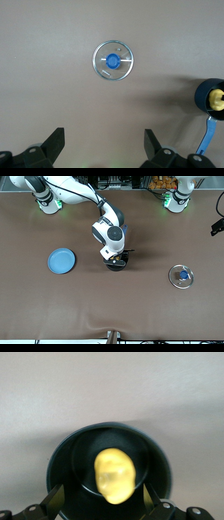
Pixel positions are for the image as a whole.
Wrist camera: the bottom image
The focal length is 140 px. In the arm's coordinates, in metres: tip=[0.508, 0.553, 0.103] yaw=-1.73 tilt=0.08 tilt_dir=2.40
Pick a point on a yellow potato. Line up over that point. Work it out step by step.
Yellow potato: at (115, 474)
Where the gripper would land: (106, 469)
Gap right in the image ≈ 0.012 m
Gap up in the image ≈ -0.007 m
Image right, in the arm's axes = (cos(yaw), sin(yaw)) = (cos(-1.73), sin(-1.73)) = (-0.159, -0.987)
Image up, in the arm's axes = (-sin(yaw), cos(yaw)) = (0.987, -0.159)
Move = gap right * image right + gap up * image up = 0.012 * (-0.159, -0.987) + (-0.007) * (0.987, -0.159) = (-0.009, -0.011) m
New position = tip + move = (0.508, 0.553) + (-0.009, -0.011) = (0.499, 0.542) m
Distance to move = sqrt((-0.009)^2 + (-0.011)^2) = 0.014 m
Lined up already (within 0.02 m)? 0.014 < 0.02, so yes
